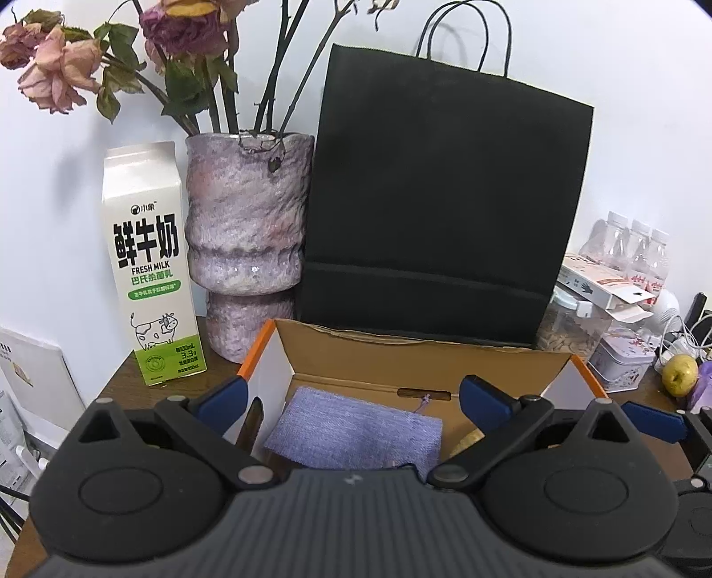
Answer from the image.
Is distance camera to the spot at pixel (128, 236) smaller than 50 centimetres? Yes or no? yes
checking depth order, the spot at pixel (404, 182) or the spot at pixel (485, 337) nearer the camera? the spot at pixel (404, 182)
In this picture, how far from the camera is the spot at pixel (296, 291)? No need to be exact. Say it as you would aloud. thirty-two centimetres
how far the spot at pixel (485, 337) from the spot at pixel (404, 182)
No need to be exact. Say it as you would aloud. eighteen centimetres
